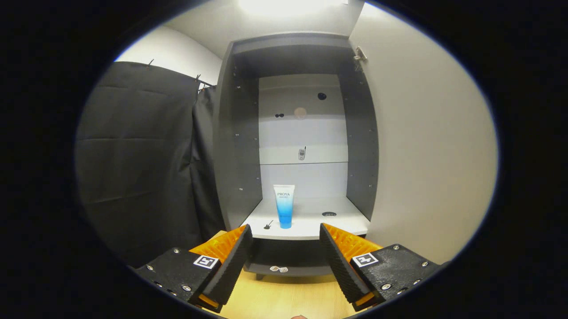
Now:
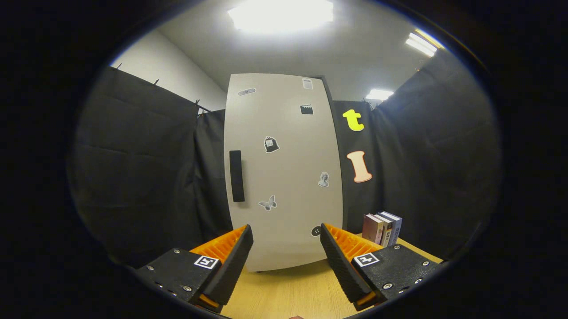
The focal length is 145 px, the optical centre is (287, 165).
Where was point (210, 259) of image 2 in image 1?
on the gripper
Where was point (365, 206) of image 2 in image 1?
hidden
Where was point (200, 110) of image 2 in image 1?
[201, 85]
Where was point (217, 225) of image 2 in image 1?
[216, 213]
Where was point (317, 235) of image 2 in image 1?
hidden
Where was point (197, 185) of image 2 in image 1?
[194, 168]
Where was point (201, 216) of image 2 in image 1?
[199, 204]
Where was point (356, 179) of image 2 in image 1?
hidden
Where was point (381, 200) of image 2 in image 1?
hidden
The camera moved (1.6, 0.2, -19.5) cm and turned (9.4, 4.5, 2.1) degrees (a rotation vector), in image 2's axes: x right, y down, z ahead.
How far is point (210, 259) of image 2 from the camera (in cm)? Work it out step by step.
Match in image 1: it moves with the camera, so can't triangulate
Estimated depth ≈ 6.4 cm
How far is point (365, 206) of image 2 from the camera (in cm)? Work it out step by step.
Match in image 1: hidden, so can't triangulate
Estimated depth ≈ 101.7 cm
